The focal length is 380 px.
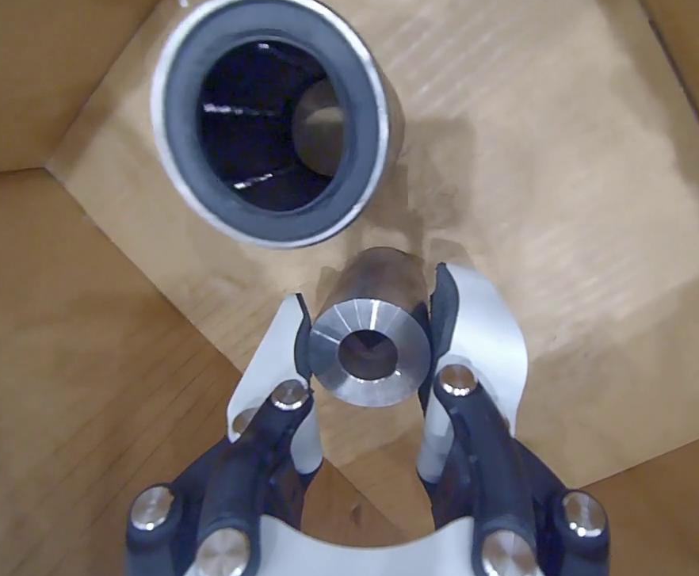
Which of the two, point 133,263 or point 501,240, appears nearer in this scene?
point 501,240

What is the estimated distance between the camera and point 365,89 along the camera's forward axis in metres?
0.072

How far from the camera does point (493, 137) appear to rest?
0.430 feet

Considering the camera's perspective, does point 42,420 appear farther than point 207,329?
No

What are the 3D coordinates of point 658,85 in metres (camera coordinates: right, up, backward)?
(0.103, 0.068, -0.113)

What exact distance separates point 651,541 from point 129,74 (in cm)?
28.7

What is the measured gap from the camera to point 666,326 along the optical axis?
0.142 metres

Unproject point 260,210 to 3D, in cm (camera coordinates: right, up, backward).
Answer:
(-2.0, 1.7, -8.6)

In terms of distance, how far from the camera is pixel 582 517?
0.207 ft

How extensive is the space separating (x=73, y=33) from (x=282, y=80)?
7.4 cm

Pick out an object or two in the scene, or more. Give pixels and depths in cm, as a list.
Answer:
- small steel cylinder (369, 364): 10.7 cm
- big sleeve (273, 116): 12.4 cm

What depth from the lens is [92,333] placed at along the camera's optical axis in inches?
5.79

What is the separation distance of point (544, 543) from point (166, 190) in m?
0.175

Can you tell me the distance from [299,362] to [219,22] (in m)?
0.078

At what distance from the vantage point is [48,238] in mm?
155

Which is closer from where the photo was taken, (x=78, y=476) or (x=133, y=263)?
(x=78, y=476)

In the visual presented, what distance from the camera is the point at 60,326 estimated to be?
0.140 metres

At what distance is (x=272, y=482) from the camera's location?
0.252 ft
